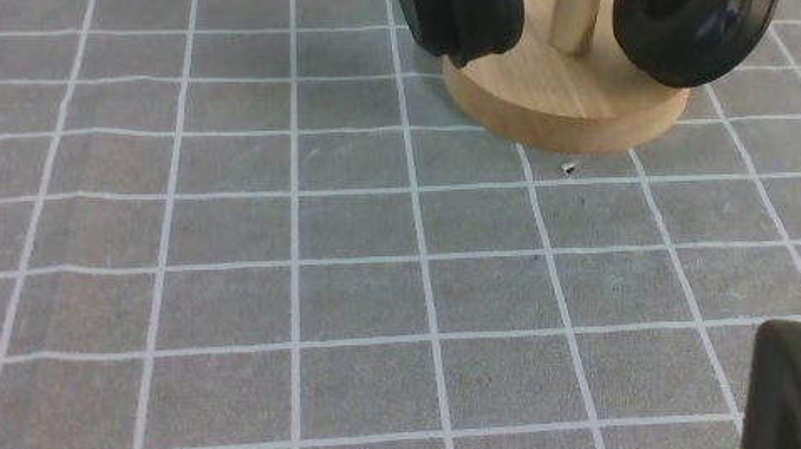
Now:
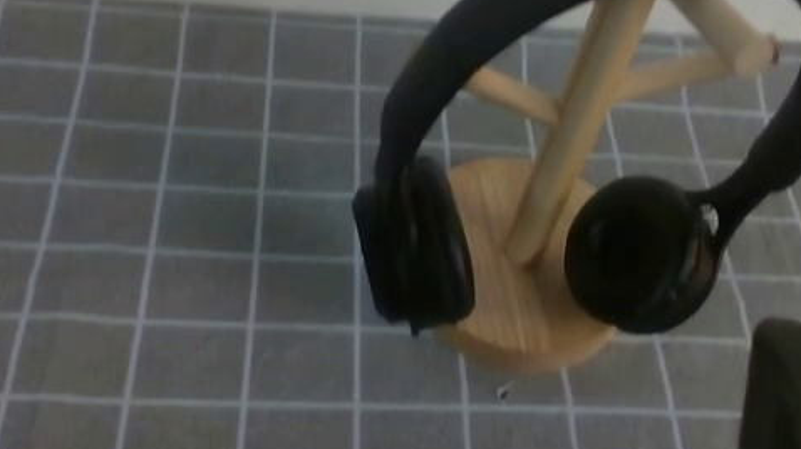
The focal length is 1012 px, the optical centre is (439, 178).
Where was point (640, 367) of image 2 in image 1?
[713, 142]
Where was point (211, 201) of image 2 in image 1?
[243, 40]
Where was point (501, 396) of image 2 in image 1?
[568, 172]
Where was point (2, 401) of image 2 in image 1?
[38, 200]
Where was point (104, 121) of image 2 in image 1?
out of view
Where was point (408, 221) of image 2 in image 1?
out of view
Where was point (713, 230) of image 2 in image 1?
out of view
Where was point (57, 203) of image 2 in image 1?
[85, 49]
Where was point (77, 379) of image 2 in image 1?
[117, 181]
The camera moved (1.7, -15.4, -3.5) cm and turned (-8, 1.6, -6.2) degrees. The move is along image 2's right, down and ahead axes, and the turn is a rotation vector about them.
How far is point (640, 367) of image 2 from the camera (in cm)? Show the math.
In image 1: (713, 142)
Lens distortion: small
Without the rotation = (713, 142) rotated by (8, -1.6, 6.2) degrees = (696, 29)
Disparity in y = 29 − 367 = -338 px
Pixels from centre = 29 − 178 = -149 px
Depth = (focal length × move down − pixels from centre × move ahead) / disparity = (1012 × (-15.4) − (-149) × (-3.5)) / (-338) = (-15584.8 − 521.5) / (-338) = -16106.3 / (-338) = 47.7 cm
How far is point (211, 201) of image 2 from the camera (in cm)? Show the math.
In image 1: (243, 40)
Lens distortion: small
Without the rotation = (243, 40) rotated by (8, -1.6, 6.2) degrees = (231, -132)
Disparity in y = -132 − 201 = -333 px
Pixels from centre = -132 − 178 = -310 px
Depth = (focal length × move down − pixels from centre × move ahead) / disparity = (1012 × (-15.4) − (-310) × (-3.5)) / (-333) = (-15584.8 − 1085) / (-333) = -16669.8 / (-333) = 50.1 cm
